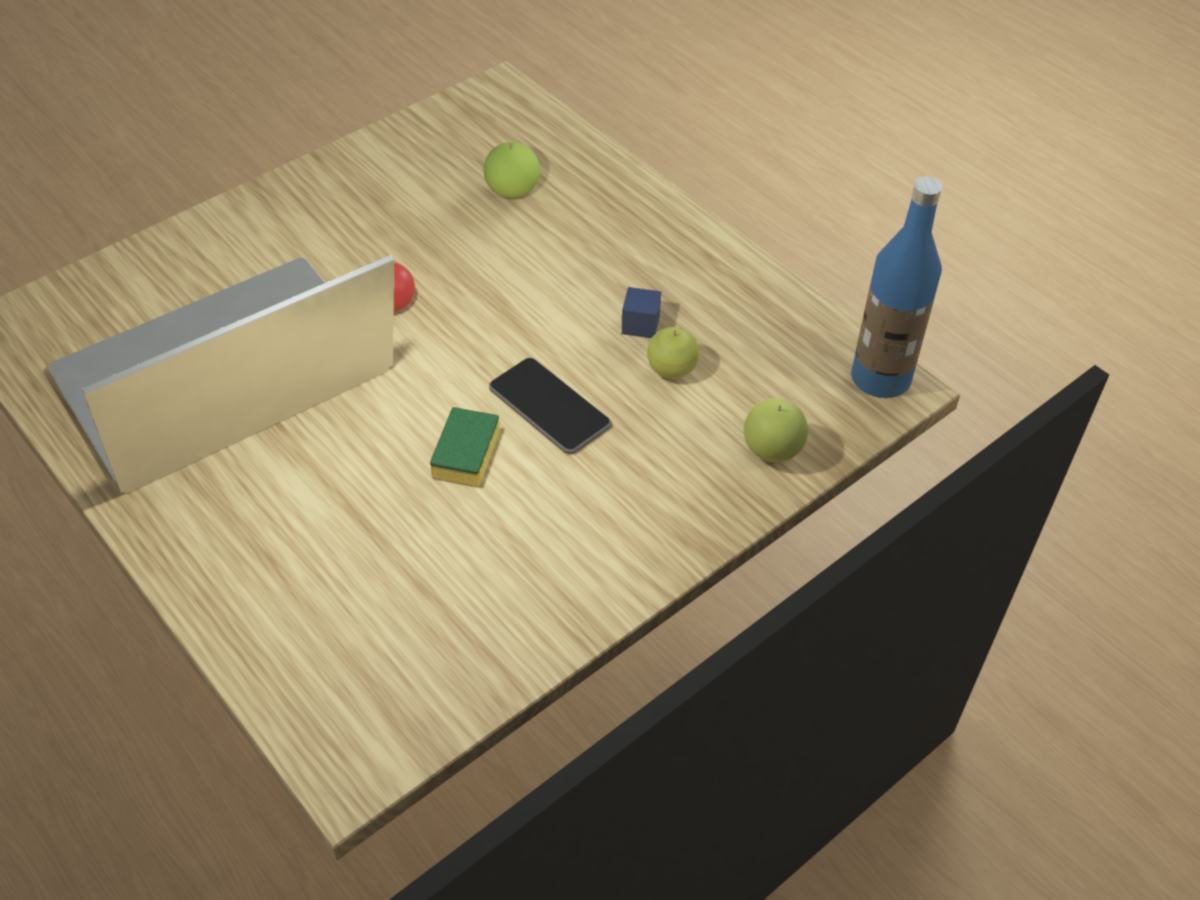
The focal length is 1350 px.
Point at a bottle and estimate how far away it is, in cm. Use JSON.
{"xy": [900, 300], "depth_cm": 154.0}
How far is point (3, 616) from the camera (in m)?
2.22
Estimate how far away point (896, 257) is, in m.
1.52
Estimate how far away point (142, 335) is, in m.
1.71
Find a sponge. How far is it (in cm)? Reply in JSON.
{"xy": [465, 446], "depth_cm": 157.2}
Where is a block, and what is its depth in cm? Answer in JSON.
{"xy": [641, 312], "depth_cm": 169.6}
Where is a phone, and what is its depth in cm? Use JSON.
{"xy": [550, 405], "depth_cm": 164.2}
